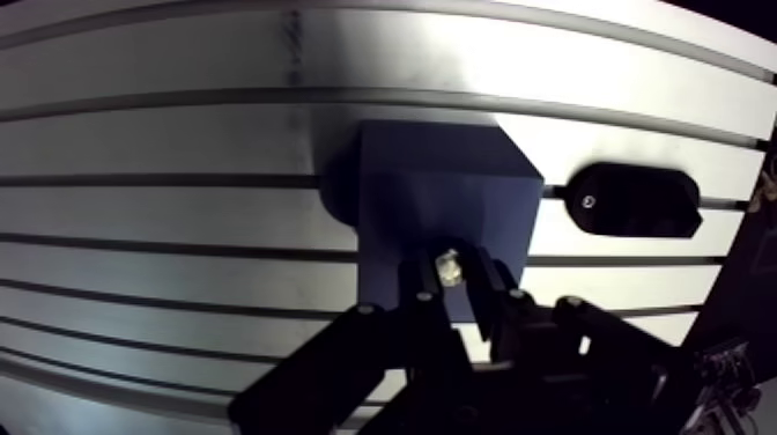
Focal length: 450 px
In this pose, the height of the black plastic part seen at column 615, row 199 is 1.6 inches.
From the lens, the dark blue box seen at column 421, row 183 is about 6.7 inches away.
